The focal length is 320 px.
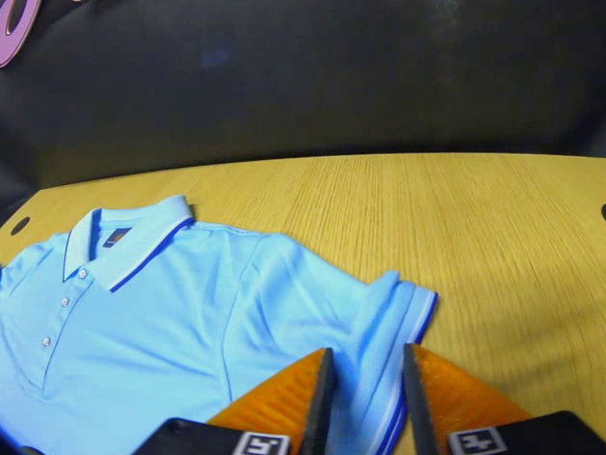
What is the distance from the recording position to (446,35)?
0.22 meters

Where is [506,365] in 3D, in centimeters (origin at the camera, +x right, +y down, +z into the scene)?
(9.5, 8.0, 11.3)

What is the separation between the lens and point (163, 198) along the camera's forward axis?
34.3 centimetres

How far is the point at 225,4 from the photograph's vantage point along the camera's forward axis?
0.23 meters

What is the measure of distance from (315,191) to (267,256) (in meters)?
0.10

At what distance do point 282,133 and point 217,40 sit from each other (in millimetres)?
148

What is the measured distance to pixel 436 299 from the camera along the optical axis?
156 mm

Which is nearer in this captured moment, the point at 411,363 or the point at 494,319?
the point at 411,363

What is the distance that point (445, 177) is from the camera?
10.38 inches

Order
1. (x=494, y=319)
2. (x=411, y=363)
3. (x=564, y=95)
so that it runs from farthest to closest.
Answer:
(x=564, y=95) > (x=494, y=319) > (x=411, y=363)

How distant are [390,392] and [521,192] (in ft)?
0.74

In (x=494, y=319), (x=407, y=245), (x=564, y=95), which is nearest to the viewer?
(x=494, y=319)

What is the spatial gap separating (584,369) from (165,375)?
0.23 metres

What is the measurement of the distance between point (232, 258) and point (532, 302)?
0.21 metres

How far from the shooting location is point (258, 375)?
0.15m

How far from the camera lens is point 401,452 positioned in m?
0.09

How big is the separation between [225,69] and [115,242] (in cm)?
23.5

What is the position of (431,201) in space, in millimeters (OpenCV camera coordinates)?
(105, -24, 238)

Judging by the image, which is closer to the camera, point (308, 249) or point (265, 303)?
point (265, 303)

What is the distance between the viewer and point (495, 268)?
6.51 inches

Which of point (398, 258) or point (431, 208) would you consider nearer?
point (398, 258)

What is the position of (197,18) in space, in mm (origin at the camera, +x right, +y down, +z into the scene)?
(-133, -248, 245)

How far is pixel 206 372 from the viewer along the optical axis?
0.15m
